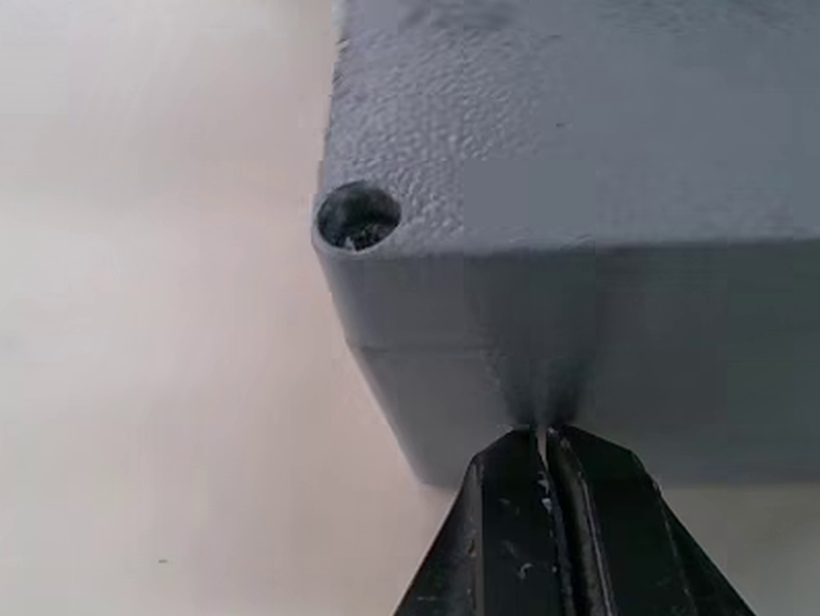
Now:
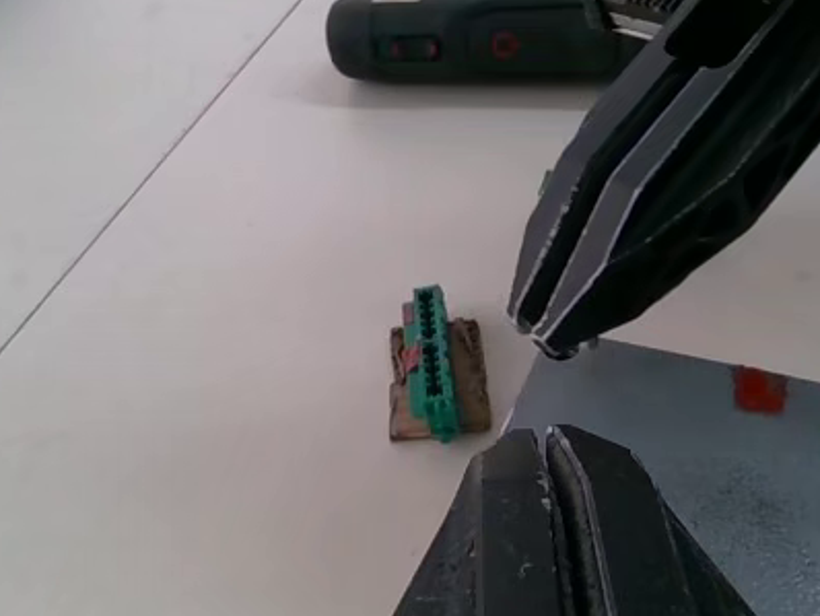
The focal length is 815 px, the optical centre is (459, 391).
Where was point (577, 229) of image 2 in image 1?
moved
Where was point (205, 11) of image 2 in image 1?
out of view
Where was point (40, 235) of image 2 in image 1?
out of view
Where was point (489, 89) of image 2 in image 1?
out of view
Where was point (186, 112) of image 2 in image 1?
out of view
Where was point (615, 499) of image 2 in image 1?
on the gripper
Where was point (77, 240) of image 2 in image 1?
out of view
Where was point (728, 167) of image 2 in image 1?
out of view
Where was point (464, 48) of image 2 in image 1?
out of view
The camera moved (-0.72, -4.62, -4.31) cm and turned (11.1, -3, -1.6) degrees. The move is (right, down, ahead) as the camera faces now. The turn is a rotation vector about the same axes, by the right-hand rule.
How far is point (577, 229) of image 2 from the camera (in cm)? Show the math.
In image 1: it moved, so can't triangulate
Estimated depth ≈ 14.4 cm
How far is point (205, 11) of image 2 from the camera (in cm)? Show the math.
In image 1: out of view, so can't triangulate
Estimated depth ≈ 37.9 cm
